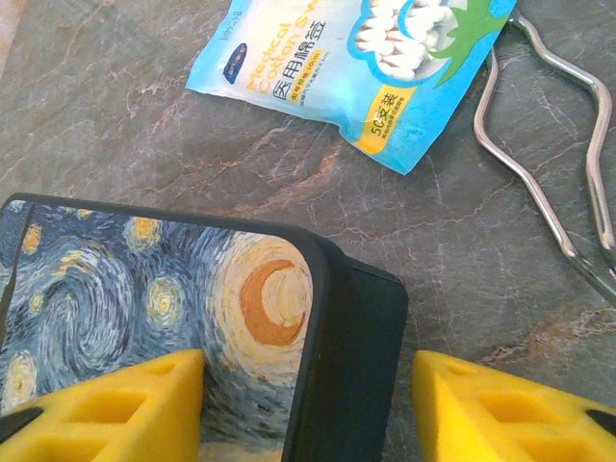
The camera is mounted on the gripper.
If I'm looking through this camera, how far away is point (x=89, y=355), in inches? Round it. Depth: 5 inches.
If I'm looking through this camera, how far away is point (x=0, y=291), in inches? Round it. Depth: 6 inches.
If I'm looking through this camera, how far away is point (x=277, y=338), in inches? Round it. Depth: 3 inches.
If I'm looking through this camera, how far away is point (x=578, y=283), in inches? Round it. Depth: 5 inches.
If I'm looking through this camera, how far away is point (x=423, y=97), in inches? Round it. Depth: 6 inches.
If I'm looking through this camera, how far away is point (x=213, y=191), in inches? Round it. Depth: 8 inches.
